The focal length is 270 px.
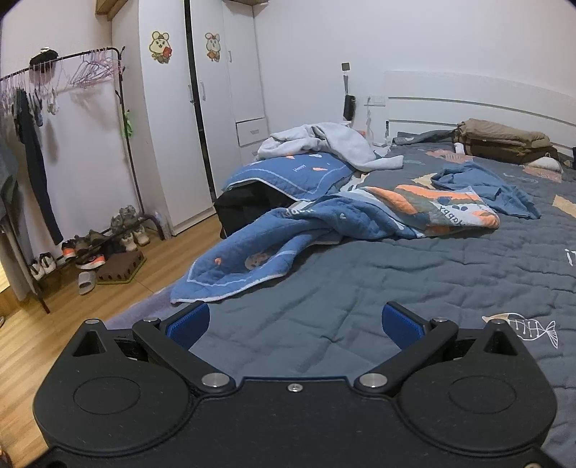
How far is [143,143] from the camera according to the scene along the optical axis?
1.466m

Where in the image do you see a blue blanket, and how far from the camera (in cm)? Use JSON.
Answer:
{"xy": [288, 237], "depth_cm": 46.4}

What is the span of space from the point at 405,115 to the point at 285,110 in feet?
3.362

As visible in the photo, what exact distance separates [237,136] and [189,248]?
985mm

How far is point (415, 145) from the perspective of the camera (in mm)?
1376

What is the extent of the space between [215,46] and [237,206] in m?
1.480

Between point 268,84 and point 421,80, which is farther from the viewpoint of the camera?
point 268,84

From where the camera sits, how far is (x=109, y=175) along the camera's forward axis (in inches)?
62.27

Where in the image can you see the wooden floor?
(32, 341)

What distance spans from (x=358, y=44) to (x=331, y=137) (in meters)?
1.137

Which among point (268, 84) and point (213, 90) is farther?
point (268, 84)

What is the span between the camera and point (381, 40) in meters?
1.435

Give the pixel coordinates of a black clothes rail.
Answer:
(78, 54)

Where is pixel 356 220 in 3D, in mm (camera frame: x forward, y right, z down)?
(496, 113, -34)

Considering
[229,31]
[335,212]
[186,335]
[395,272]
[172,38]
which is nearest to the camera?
[186,335]

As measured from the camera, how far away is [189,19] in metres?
1.293

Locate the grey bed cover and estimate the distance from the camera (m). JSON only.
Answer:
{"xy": [360, 288], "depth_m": 0.387}

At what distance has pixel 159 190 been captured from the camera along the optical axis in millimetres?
1593

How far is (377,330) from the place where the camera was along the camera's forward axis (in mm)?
311

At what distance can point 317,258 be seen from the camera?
47.7cm

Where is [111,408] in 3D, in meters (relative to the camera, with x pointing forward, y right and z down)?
(0.041, -0.041, 0.038)
